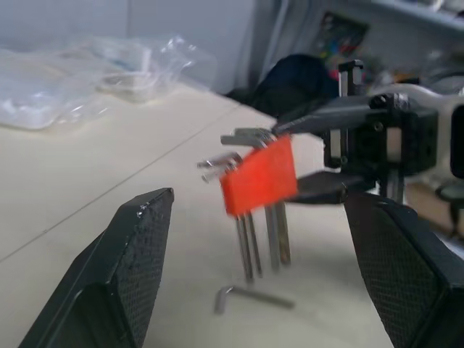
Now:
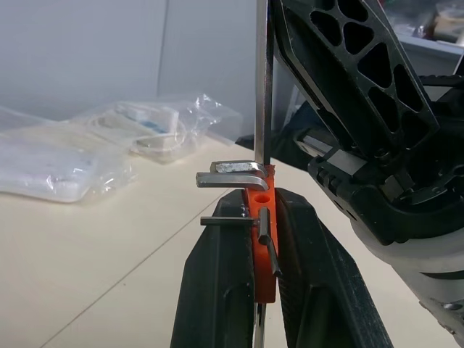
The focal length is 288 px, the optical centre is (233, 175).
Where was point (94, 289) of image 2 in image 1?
[64, 208]
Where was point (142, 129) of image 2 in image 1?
[110, 67]
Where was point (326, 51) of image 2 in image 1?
on the gripper
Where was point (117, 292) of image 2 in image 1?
[88, 211]
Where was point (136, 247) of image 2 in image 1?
[107, 174]
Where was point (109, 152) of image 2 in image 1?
[75, 86]
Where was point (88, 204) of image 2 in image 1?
[53, 132]
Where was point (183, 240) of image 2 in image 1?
[155, 170]
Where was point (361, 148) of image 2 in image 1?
on the gripper
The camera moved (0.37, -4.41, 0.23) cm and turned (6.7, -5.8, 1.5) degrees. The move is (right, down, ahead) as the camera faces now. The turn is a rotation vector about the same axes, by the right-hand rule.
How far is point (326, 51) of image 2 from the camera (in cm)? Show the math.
In image 1: it moves with the camera, so can't triangulate
Depth ≈ 7.5 cm
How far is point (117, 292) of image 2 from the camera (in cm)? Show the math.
In image 1: (88, 211)
Lens distortion: small
Without the rotation = (88, 211) rotated by (-6.7, 5.8, -1.5) degrees = (122, 247)
Disparity in y = 247 − 292 = -45 px
Pixels from centre = 247 − 175 = 72 px
Depth = (focal length × move down − pixels from centre × move ahead) ÷ disparity = (288 × (-4.41) − 72 × 0.23) ÷ (-45) = (-1270.08 − 16.56) ÷ (-45) = -1286.64 ÷ (-45) = 28.6 cm
